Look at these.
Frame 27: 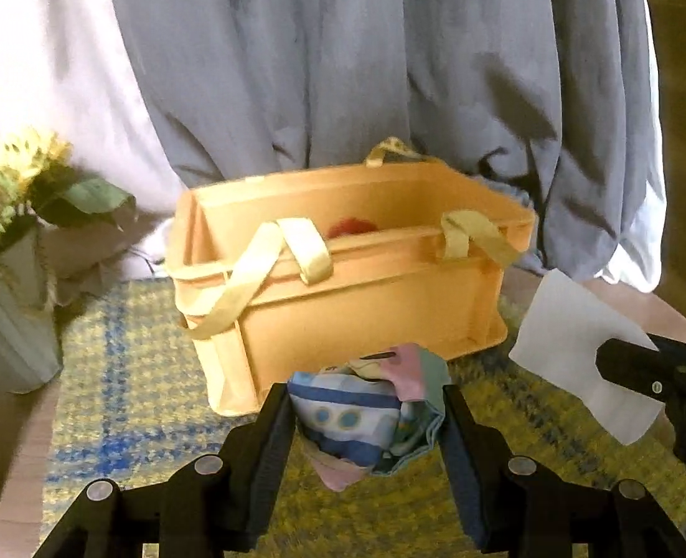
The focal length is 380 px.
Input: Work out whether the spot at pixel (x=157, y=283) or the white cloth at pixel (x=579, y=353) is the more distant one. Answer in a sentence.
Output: The spot at pixel (x=157, y=283) lies farther out.
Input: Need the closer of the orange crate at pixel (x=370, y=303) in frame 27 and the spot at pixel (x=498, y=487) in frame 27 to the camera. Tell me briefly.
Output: the spot at pixel (x=498, y=487) in frame 27
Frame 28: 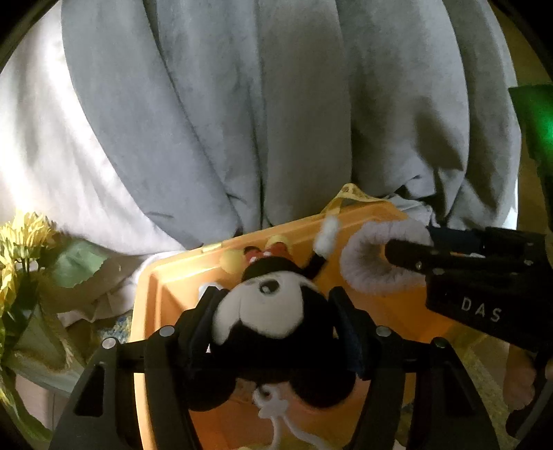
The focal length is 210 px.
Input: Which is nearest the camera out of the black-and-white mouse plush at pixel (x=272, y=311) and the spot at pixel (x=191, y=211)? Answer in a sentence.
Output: The black-and-white mouse plush at pixel (x=272, y=311) is in front.
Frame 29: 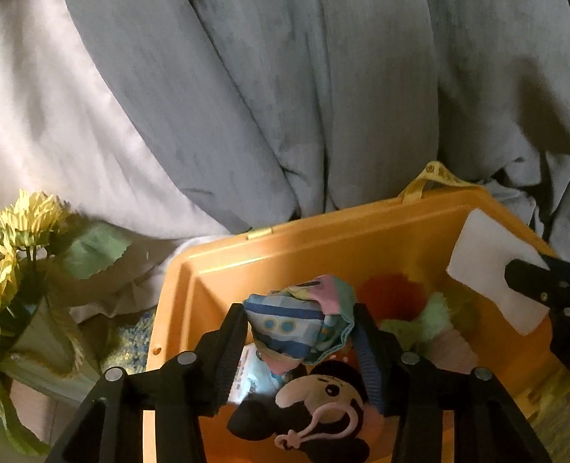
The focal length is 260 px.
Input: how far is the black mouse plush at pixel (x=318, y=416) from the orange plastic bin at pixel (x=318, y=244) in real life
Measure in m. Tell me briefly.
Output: Just about 0.128 meters.
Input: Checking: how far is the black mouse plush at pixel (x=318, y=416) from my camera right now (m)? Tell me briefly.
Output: About 0.119 meters from the camera.
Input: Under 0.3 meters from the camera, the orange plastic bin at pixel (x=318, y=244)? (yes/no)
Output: yes
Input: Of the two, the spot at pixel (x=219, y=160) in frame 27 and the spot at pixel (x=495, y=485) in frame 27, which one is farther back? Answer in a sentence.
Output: The spot at pixel (x=219, y=160) in frame 27 lies farther out.
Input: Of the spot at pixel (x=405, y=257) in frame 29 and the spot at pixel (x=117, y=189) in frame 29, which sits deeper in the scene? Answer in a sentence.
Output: The spot at pixel (x=117, y=189) in frame 29 is further away.
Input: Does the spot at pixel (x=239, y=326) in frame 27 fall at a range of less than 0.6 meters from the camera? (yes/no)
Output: yes
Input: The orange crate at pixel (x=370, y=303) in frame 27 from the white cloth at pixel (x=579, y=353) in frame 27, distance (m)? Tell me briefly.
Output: Roughly 0.169 meters in a straight line.
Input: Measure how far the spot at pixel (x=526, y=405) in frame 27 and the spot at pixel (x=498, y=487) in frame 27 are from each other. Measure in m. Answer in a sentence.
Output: I'd say 0.264 meters.
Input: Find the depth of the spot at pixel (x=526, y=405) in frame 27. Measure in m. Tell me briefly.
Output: Maybe 0.293 meters.
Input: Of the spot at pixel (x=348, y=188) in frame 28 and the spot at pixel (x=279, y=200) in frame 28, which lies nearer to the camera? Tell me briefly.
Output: the spot at pixel (x=348, y=188) in frame 28
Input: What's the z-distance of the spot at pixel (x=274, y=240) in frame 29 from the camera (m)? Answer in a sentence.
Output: It's 0.201 meters away.
